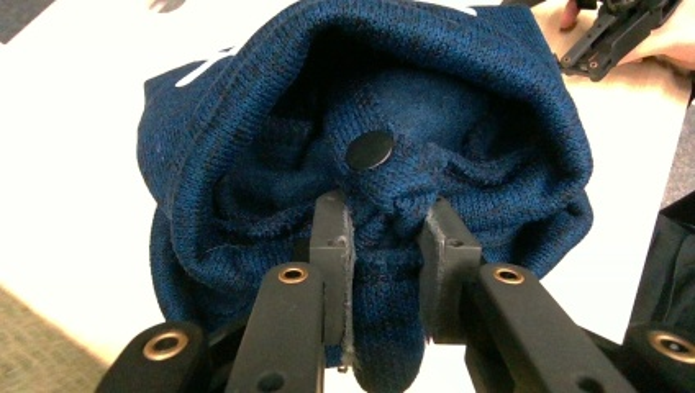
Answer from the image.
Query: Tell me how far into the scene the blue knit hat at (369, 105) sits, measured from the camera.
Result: 9.4 centimeters
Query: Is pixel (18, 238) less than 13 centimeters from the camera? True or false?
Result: false
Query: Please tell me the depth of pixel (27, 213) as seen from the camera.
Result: 28.7 centimeters
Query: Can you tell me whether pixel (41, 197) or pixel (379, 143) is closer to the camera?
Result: pixel (379, 143)
